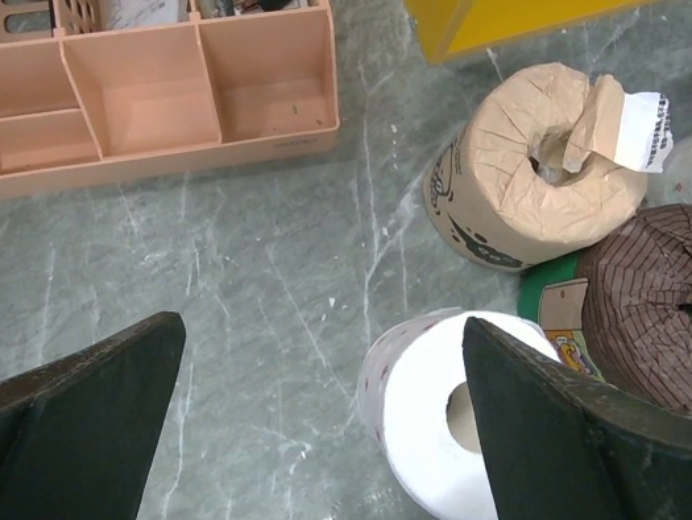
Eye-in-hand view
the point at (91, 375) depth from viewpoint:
4.0 inches
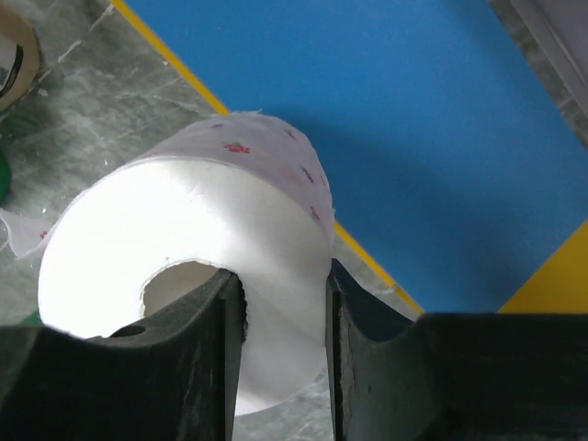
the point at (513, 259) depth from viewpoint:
12.5 inches
